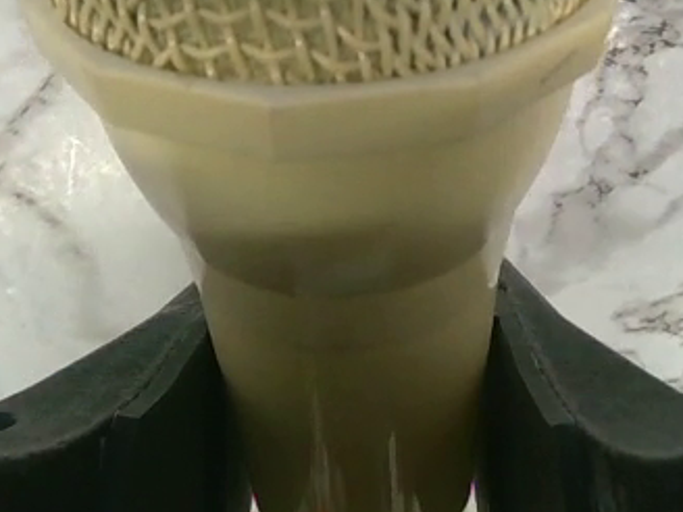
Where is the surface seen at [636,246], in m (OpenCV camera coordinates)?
(0.063, -0.002, 0.171)

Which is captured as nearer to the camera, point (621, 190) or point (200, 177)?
point (200, 177)

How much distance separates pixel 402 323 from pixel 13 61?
0.309ft

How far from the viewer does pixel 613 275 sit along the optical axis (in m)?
0.174

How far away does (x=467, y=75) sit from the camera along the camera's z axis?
7.4cm

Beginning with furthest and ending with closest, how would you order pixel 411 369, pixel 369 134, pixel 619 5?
pixel 619 5, pixel 411 369, pixel 369 134

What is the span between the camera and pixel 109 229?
0.163 meters

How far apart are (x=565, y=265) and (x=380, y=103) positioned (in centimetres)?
11.0

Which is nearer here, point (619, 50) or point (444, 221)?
point (444, 221)

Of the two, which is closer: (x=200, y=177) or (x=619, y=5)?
(x=200, y=177)

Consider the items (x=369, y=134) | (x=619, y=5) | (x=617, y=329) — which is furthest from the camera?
(x=617, y=329)

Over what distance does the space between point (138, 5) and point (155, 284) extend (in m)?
0.101

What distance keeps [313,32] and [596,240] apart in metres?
0.116

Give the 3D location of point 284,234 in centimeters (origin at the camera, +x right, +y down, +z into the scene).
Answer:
(-0.6, -0.2, 8.3)

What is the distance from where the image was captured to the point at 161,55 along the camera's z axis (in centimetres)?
7.4

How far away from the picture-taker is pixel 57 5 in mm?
81

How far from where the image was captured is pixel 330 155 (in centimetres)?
7.6

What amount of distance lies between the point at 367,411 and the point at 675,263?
0.330 feet

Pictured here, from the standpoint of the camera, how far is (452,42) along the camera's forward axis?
0.073 m

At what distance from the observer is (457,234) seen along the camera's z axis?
0.087 metres

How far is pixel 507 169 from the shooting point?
0.084m

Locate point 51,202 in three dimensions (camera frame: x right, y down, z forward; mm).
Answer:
(-55, -10, 160)
